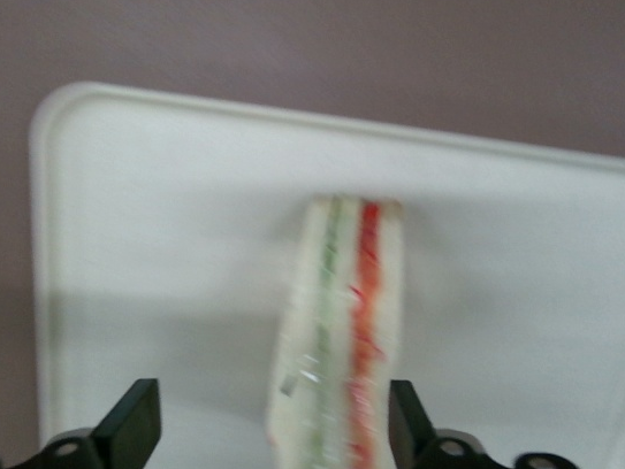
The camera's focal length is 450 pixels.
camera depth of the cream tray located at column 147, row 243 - 253 millimeters
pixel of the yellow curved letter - no yellow curved letter visible
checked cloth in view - no
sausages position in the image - no sausages visible
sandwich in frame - yes
